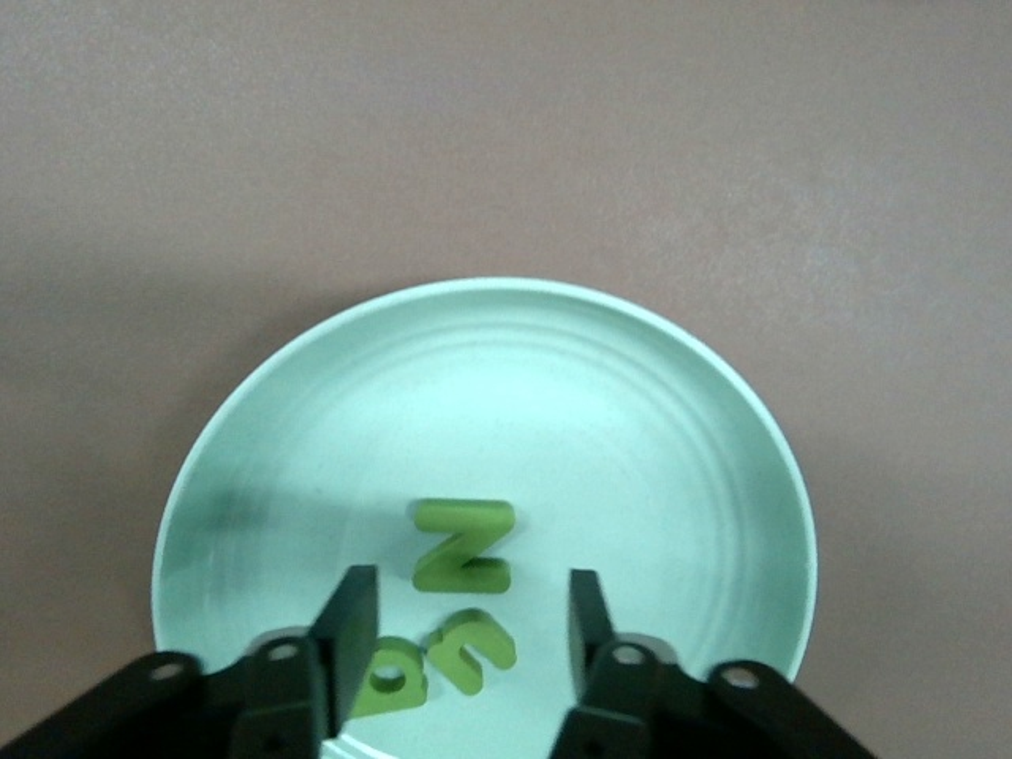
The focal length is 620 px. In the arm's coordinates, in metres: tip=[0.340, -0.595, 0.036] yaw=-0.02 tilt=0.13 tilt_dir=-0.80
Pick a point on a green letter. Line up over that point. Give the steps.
Green letter: pixel (451, 568)
Spot straight below the gripper: (469, 565)
Gap right in the image ≈ -0.006 m
Gap up in the image ≈ 0.000 m
Image right, in the arm's axes = (cos(yaw), sin(yaw)) = (cos(-0.02), sin(-0.02)) = (1.000, -0.020)
Image up, in the arm's axes = (-sin(yaw), cos(yaw)) = (0.020, 1.000)
Move = gap right * image right + gap up * image up = -0.006 * (1.000, -0.020) + 0.000 * (0.020, 1.000) = (-0.006, 0.000) m
Goal = tip + move = (0.340, -0.595) + (-0.006, 0.000) = (0.334, -0.595) m
Length of the move = sqrt((-0.006)^2 + 0.000^2) = 0.006 m
Lined up before moving (within 0.02 m)? 0.006 < 0.02, so yes
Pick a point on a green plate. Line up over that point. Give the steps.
Green plate: pixel (554, 399)
Spot straight below the gripper: (469, 565)
Gap right in the image ≈ 0.028 m
Gap up in the image ≈ 0.053 m
Image right, in the arm's axes = (cos(yaw), sin(yaw)) = (cos(-0.02), sin(-0.02)) = (1.000, -0.020)
Image up, in the arm's axes = (-sin(yaw), cos(yaw)) = (0.020, 1.000)
Move = gap right * image right + gap up * image up = 0.028 * (1.000, -0.020) + 0.053 * (0.020, 1.000) = (0.029, 0.052) m
Goal = tip + move = (0.340, -0.595) + (0.029, 0.052) = (0.369, -0.543) m
Length of the move = sqrt(0.029^2 + 0.052^2) = 0.060 m
Lined up before moving (within 0.02 m)? 0.060 >= 0.02, so no
